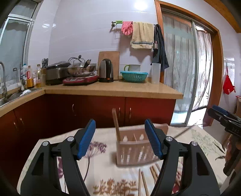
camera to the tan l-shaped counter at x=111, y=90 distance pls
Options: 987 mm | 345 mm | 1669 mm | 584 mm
584 mm
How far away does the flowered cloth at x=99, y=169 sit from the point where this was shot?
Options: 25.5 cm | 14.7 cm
25.5 cm
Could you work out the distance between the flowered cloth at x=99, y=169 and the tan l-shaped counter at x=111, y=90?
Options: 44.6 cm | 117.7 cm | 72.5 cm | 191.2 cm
44.6 cm
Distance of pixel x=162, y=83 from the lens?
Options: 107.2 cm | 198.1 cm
107.2 cm
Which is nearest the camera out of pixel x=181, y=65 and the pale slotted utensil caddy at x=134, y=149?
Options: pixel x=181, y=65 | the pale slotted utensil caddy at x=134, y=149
the pale slotted utensil caddy at x=134, y=149
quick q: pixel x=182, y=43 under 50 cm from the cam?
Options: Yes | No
No
